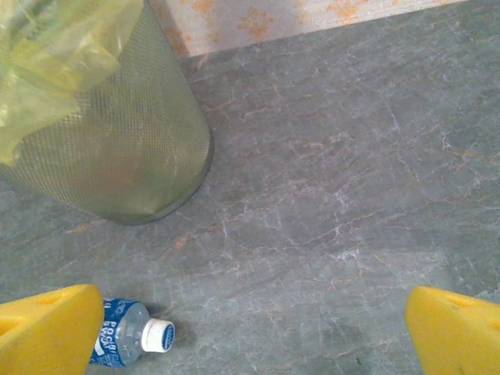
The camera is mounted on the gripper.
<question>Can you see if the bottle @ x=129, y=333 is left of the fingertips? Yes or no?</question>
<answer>yes</answer>
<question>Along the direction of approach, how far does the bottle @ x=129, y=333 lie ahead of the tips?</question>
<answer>Still 143 millimeters.</answer>
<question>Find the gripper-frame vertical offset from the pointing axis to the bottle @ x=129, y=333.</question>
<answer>It's 200 millimeters down in the gripper's frame.</answer>
